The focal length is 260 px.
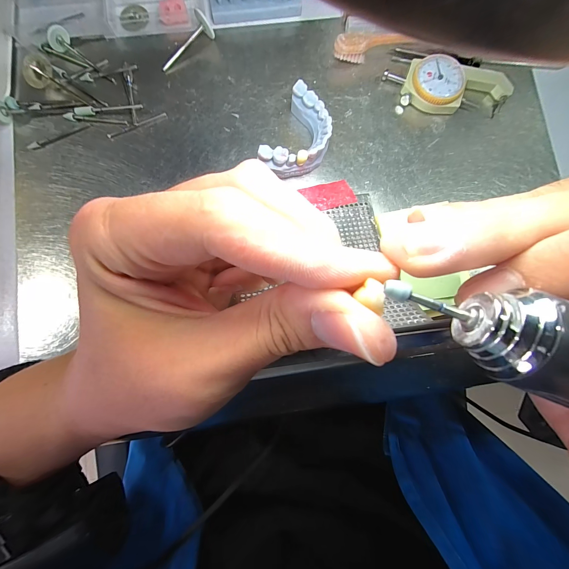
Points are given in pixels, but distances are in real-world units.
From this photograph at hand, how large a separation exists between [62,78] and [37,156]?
0.061 m

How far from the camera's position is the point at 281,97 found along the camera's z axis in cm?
19.6

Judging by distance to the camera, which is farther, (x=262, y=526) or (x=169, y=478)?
(x=169, y=478)

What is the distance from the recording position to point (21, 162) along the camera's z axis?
0.184 meters

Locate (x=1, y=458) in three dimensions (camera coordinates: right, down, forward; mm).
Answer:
(-113, 70, 103)

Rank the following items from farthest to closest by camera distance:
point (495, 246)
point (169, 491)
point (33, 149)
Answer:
point (169, 491) > point (33, 149) > point (495, 246)

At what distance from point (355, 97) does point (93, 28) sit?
0.208m

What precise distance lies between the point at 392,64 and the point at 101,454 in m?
0.590

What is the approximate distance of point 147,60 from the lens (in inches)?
7.83

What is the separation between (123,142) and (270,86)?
117mm

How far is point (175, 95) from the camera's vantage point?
194 millimetres

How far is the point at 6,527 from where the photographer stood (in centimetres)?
10.5

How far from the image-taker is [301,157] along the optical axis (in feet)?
0.561

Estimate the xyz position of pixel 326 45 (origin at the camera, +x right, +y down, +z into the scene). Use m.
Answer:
(0.033, -0.187, 0.202)

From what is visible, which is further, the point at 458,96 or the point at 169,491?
the point at 169,491

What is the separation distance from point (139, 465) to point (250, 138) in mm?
364

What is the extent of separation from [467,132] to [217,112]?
0.192 meters

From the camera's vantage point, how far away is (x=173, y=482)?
27.3 centimetres

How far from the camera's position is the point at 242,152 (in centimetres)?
18.9

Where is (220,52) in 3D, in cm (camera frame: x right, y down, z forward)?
(-5.0, -17.9, 20.0)

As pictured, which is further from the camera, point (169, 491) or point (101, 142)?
point (169, 491)

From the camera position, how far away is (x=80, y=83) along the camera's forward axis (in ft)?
0.628

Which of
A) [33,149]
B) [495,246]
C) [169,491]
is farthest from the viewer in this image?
[169,491]
